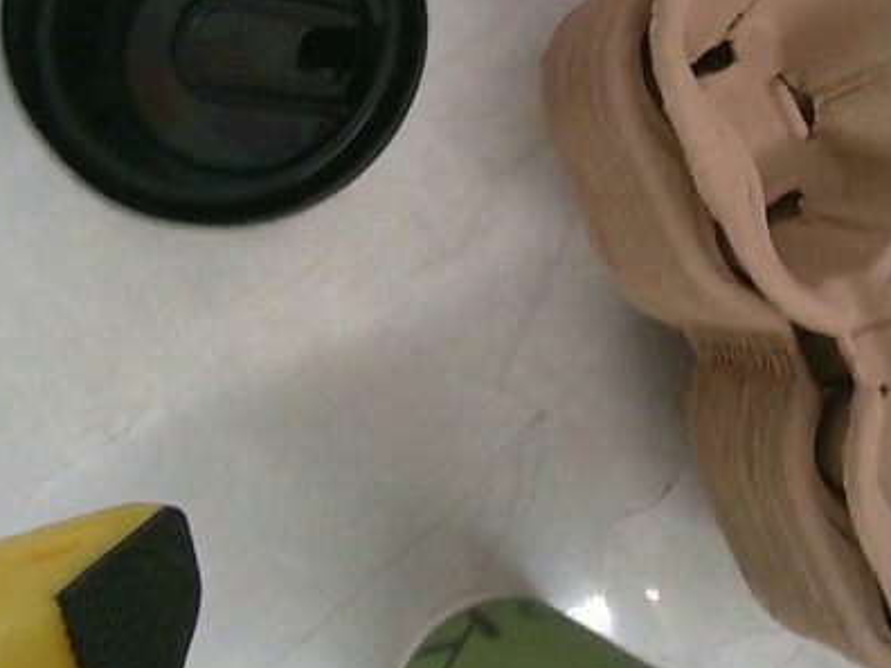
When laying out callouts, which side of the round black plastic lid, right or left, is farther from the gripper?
left
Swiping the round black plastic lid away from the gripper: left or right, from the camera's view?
left
